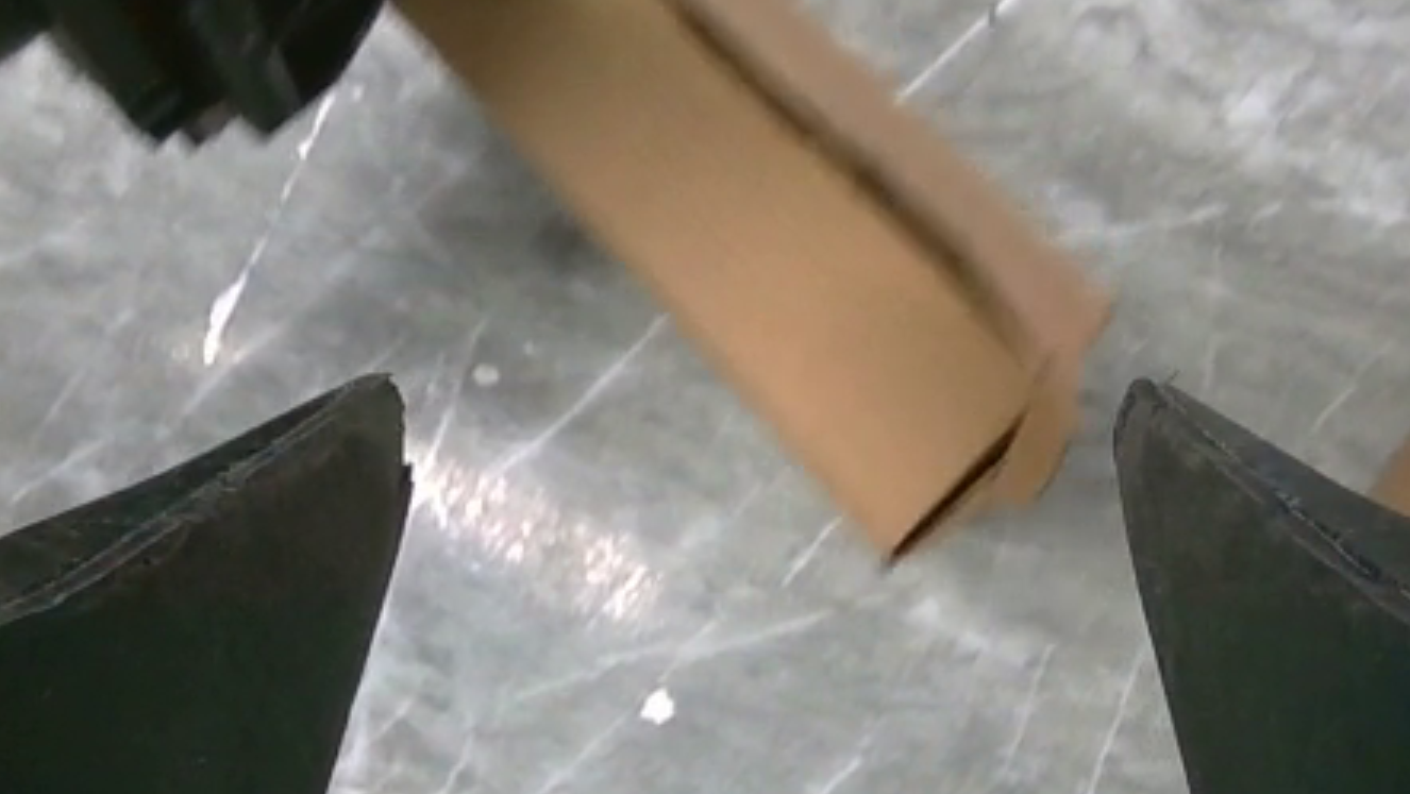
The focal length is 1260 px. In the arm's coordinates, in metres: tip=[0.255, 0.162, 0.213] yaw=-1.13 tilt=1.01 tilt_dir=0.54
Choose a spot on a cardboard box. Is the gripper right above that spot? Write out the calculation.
Cardboard box: at (846, 269)
Where the gripper would land: (908, 413)
Gap right in the picture ≈ -0.004 m
Gap up in the picture ≈ 0.029 m
Picture right, in the arm's axes = (cos(yaw), sin(yaw)) = (cos(-1.13), sin(-1.13)) = (0.427, -0.904)
Picture up, in the arm's axes = (-sin(yaw), cos(yaw)) = (0.904, 0.427)
Move = gap right · picture right + gap up · picture up = -0.004 · (0.427, -0.904) + 0.029 · (0.904, 0.427) = (0.025, 0.016) m
Goal = tip + move = (0.255, 0.162) + (0.025, 0.016) = (0.280, 0.178) m
Distance to move = √(0.025² + 0.016²) = 0.030 m
Lined up (within 0.02 m)? 0.030 ≥ 0.02, so no
